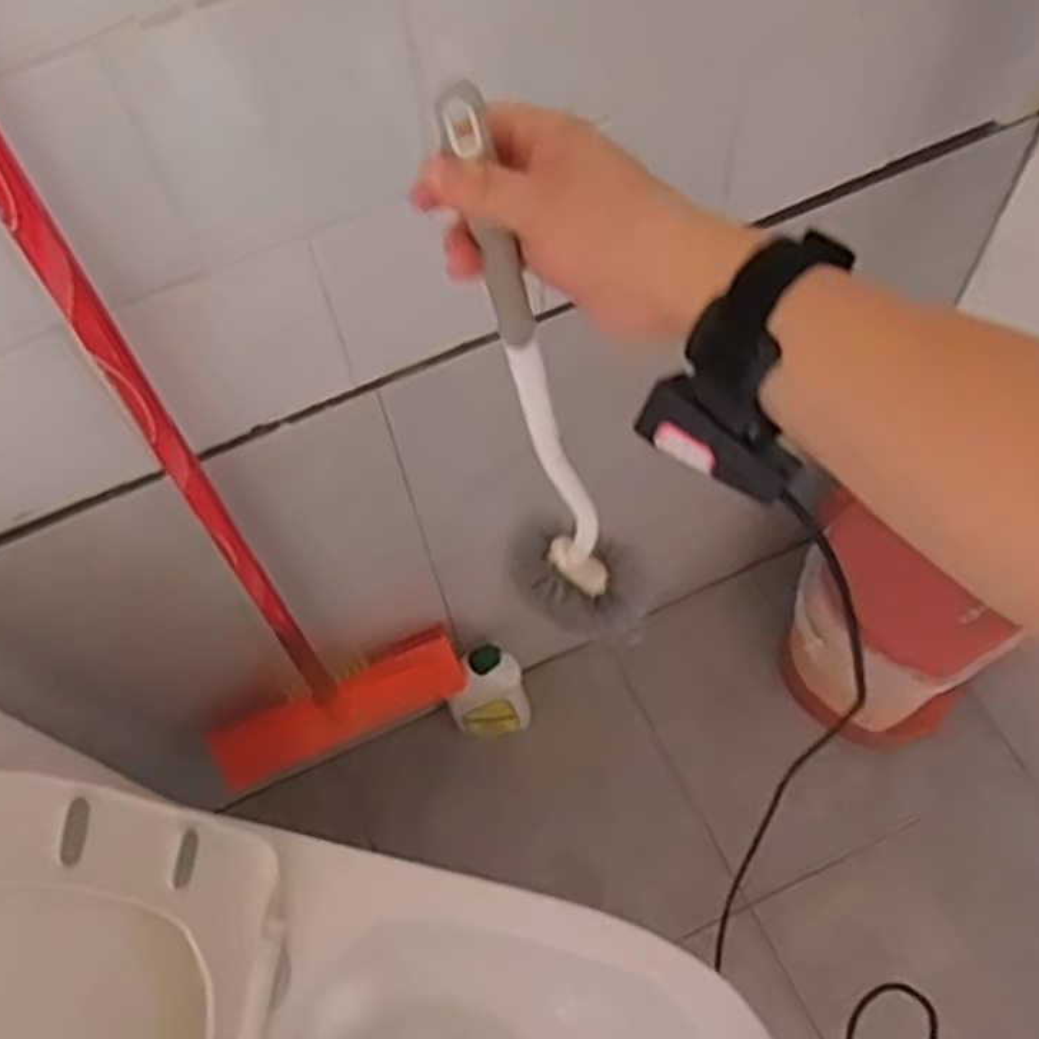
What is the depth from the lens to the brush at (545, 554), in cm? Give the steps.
Edge pixels: (433, 102), (606, 634)
True span across the line of sight ≈ 30.2 cm
Span in the image = √((606 - 433)² + (634 - 102)²) = 559 px
Focal length ≈ 1000 px
Distance from the camera = focal length × true span / span in the image = 1000 × 30.2 / 559 = 54.0 cm
